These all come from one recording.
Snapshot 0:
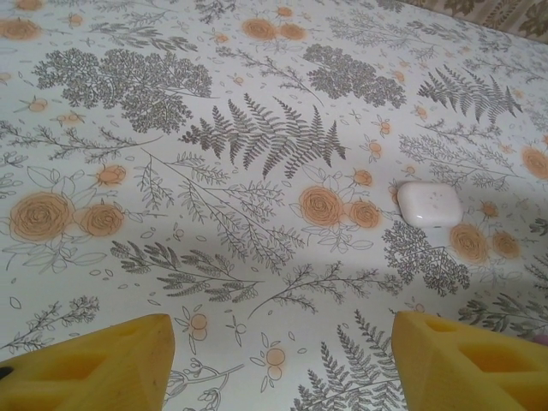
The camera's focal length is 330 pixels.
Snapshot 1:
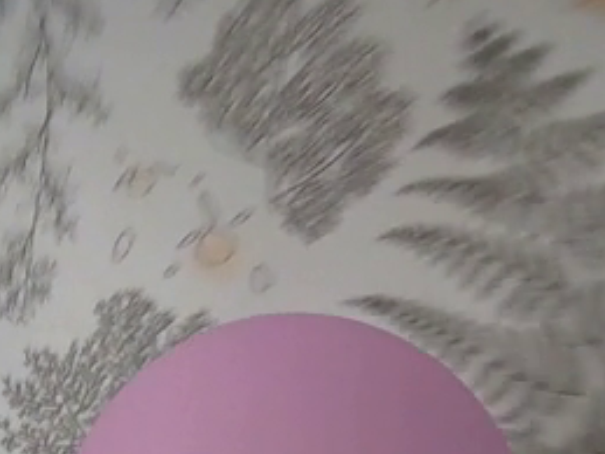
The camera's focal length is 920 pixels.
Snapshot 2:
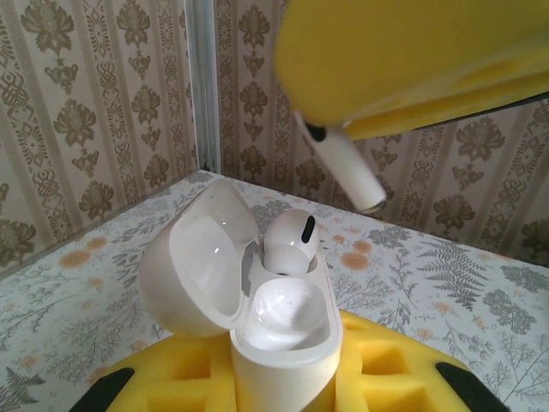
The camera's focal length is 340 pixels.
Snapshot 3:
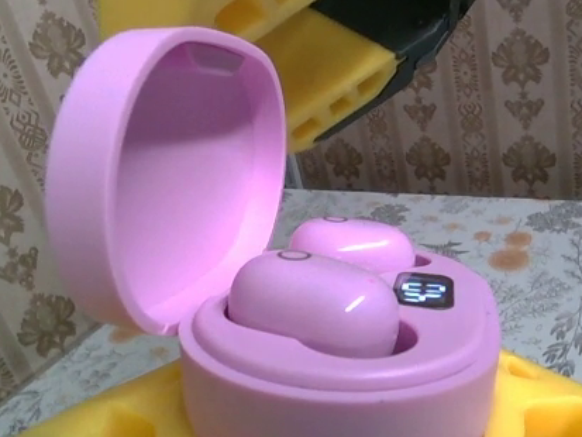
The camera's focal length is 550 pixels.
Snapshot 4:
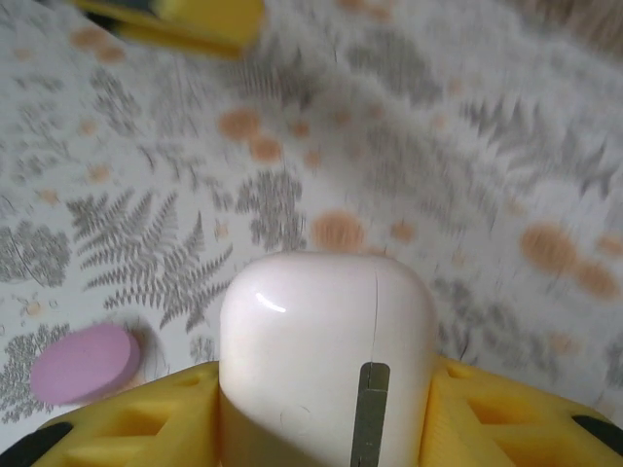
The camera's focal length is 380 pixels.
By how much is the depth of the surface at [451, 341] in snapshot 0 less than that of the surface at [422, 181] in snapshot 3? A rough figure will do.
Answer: 0.73 m
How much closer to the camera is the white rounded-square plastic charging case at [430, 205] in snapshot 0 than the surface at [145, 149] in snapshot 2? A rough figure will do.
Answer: 0.35 m
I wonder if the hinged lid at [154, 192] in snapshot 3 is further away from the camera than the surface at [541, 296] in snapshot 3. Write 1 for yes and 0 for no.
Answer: 0
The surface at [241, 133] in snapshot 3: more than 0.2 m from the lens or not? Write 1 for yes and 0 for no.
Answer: 0
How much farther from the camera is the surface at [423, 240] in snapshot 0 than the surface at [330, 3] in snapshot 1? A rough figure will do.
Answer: 0.06 m
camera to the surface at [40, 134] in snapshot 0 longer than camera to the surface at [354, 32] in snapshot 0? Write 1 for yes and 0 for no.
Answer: 0
